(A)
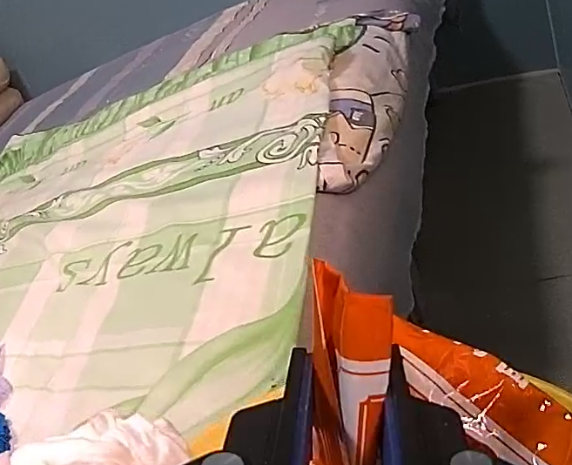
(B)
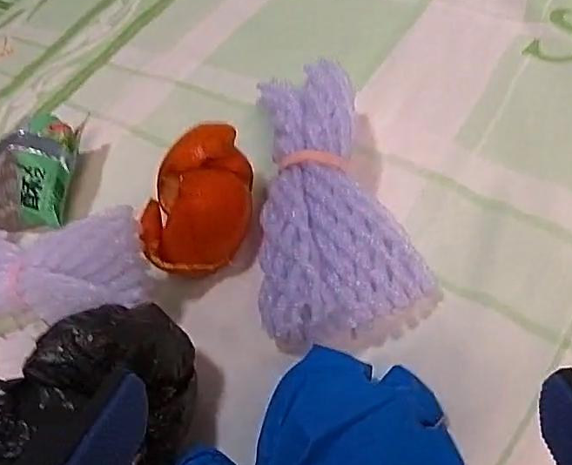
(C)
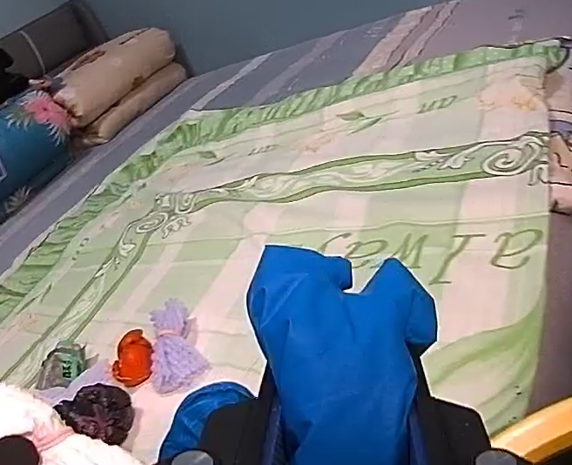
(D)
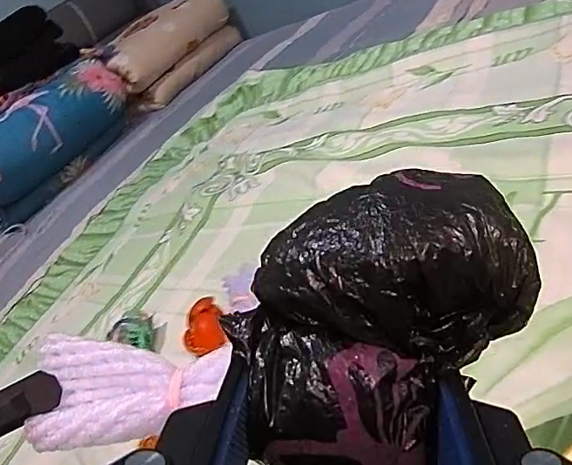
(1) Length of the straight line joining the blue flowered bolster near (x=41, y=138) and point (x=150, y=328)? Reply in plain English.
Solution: Close to 1205mm.
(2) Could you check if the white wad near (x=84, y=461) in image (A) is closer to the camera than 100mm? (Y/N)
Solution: N.
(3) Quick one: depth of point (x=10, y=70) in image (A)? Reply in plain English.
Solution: Point (x=10, y=70) in image (A) sits about 2101mm away.
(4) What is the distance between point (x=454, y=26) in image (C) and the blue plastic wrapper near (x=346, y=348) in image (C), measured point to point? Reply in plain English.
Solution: My estimate is 1329mm.
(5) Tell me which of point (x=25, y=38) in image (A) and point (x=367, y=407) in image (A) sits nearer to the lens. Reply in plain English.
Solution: Closer: point (x=367, y=407) in image (A)
